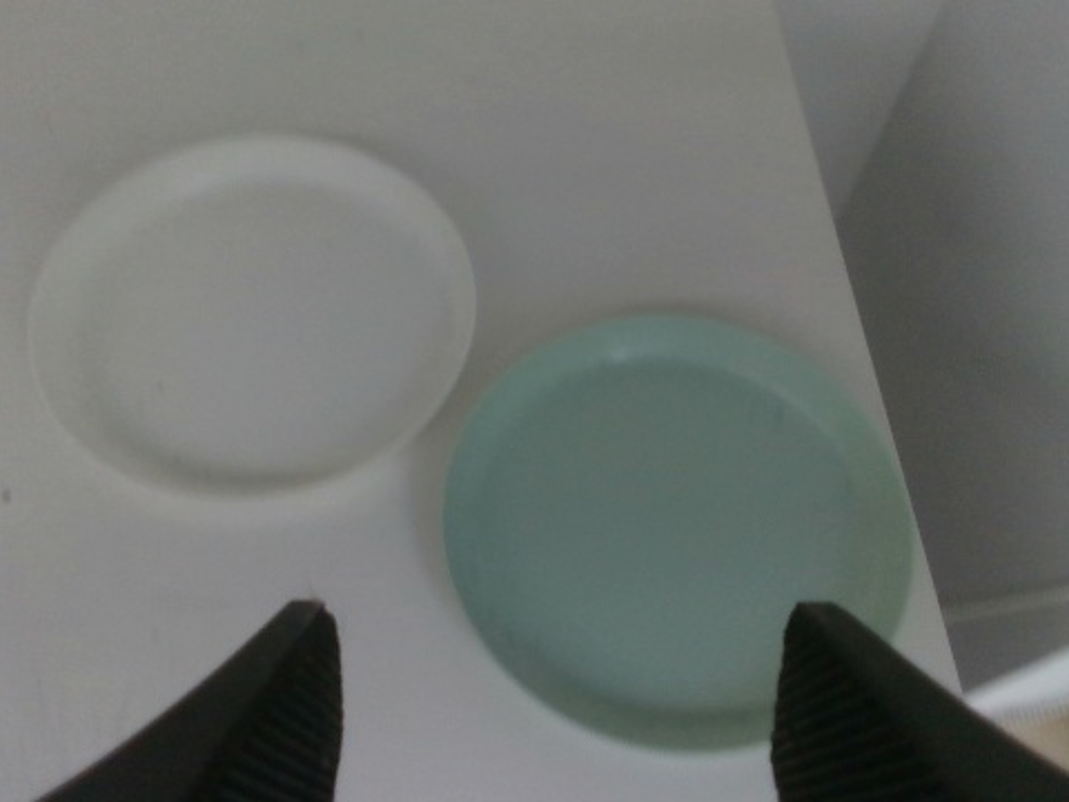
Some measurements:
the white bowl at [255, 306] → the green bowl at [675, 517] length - 20.9 centimeters
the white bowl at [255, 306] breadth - 19.6 centimeters
